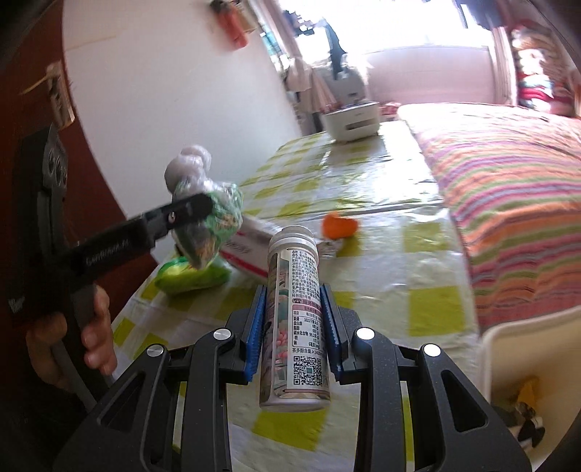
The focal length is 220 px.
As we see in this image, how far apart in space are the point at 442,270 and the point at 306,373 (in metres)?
0.208

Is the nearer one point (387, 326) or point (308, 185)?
point (387, 326)

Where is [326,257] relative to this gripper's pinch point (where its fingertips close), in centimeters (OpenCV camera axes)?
(4.4, -1.1, 16.3)

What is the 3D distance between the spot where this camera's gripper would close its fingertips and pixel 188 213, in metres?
0.096

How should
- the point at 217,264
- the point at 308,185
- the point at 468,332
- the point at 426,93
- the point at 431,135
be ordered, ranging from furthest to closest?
the point at 426,93 → the point at 431,135 → the point at 308,185 → the point at 217,264 → the point at 468,332

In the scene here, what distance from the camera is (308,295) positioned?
0.335 feet

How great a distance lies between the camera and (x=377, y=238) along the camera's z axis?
0.288m

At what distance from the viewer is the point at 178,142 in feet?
2.317

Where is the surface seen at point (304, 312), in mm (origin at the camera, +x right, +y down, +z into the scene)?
(6, 32, 94)

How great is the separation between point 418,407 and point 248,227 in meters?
0.245

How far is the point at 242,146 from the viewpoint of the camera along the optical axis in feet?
3.408

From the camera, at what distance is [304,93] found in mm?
1596

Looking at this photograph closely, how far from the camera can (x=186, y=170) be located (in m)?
0.173

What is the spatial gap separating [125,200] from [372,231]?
2.197 ft

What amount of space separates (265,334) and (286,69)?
193.1cm

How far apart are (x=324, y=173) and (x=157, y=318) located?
48.4cm

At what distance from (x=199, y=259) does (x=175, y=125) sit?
781 mm

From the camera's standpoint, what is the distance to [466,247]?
24.7 cm

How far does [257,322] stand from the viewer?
8.9 cm

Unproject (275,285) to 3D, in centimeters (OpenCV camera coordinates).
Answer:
(-0.8, 2.3, 10.7)

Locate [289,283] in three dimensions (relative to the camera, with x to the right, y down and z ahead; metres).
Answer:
(-0.001, 0.022, 0.105)

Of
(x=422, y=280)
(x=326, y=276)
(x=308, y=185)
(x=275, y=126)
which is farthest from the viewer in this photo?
(x=275, y=126)

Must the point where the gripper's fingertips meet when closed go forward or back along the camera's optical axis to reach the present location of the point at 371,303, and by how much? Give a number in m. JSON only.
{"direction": "forward", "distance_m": 0.083}

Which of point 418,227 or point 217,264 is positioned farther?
point 217,264

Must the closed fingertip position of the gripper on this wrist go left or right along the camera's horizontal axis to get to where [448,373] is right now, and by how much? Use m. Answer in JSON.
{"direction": "right", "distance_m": 0.051}

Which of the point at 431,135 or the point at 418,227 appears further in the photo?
the point at 431,135

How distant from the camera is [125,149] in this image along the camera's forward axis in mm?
516
